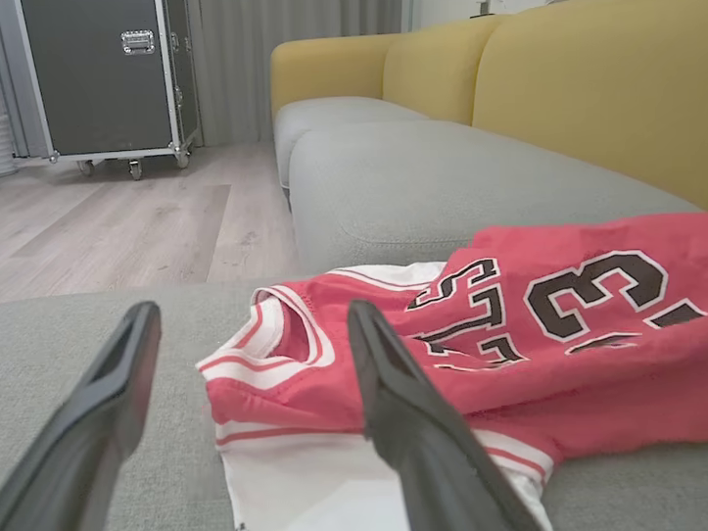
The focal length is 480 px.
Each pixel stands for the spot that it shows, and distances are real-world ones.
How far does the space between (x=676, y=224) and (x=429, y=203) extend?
411 millimetres

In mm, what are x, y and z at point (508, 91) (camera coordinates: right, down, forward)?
(424, -488, 1468)

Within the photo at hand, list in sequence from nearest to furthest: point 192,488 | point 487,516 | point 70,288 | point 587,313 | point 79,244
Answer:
point 487,516 < point 192,488 < point 587,313 < point 70,288 < point 79,244

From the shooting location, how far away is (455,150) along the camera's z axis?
1.107 metres

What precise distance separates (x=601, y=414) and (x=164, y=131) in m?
2.521

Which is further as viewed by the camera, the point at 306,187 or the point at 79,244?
the point at 79,244

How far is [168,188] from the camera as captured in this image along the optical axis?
89.41 inches

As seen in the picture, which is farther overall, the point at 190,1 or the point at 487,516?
the point at 190,1

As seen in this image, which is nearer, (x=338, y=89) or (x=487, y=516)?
(x=487, y=516)

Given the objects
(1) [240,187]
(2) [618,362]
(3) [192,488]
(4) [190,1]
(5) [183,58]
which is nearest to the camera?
(3) [192,488]

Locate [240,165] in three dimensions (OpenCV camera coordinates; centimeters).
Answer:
(-65.5, -58.6, 273.7)

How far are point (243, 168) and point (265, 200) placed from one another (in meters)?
0.720

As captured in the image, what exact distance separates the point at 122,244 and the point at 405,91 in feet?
4.790

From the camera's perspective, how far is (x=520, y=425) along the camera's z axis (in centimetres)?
24.6

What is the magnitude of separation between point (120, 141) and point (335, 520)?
257.8 centimetres

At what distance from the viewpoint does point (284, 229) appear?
1719 millimetres

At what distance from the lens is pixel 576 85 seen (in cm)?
116.8

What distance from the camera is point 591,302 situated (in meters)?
0.324

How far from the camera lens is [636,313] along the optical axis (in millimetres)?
318

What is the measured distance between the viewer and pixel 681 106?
0.892m

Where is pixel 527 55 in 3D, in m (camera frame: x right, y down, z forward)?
(0.443, -0.549, 1.372)

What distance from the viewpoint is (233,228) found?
1712 millimetres

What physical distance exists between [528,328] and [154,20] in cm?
247.2
